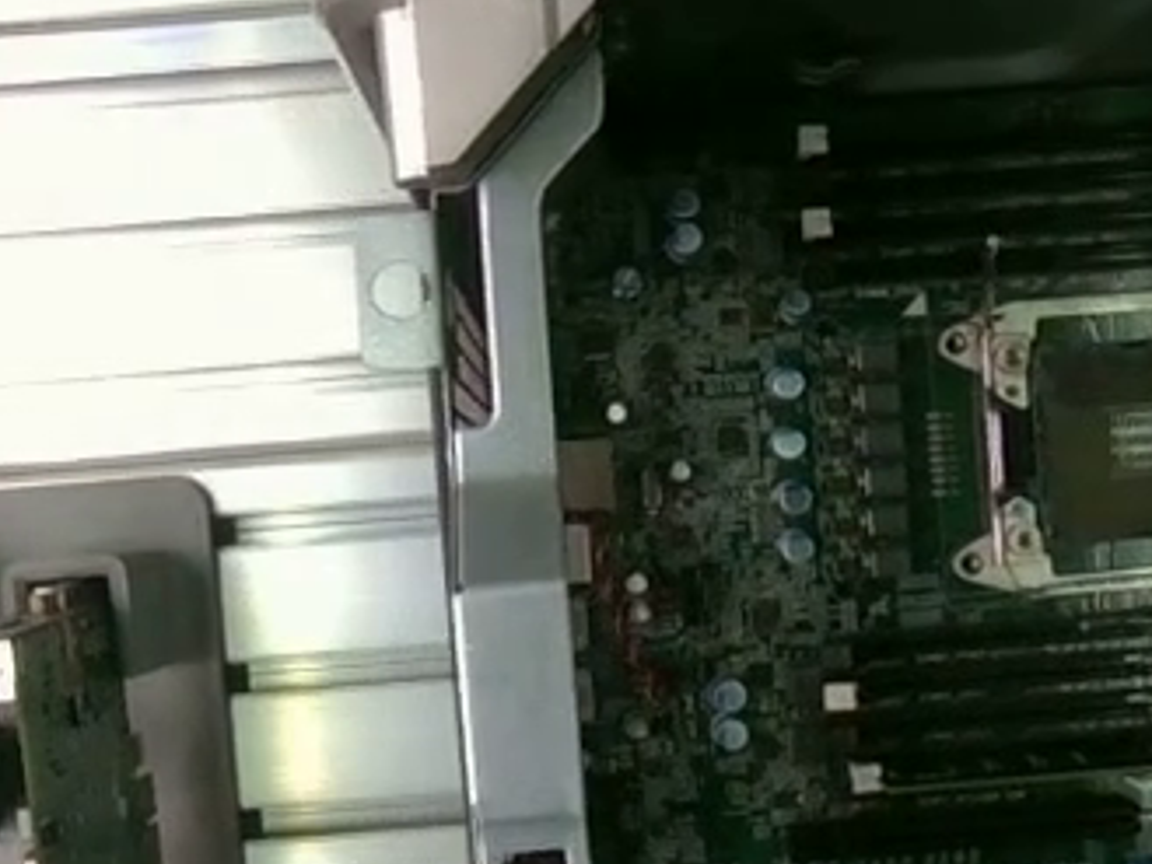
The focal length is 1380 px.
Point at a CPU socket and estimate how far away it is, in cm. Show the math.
Location: (1136, 428)
Edge pixels: (1119, 294), (1138, 573)
Size in pixels = sqrt((1138 - 1119)**2 + (573 - 294)**2) = 280 px
Actual size ~ 7.2 cm
Distance = focal length * actual size / size in pixels = 1380 * 7.2 / 280 = 35.5 cm
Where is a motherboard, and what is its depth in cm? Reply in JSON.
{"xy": [1125, 515], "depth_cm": 35.2}
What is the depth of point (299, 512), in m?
0.373
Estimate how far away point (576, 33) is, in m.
0.207
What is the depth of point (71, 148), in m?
0.368
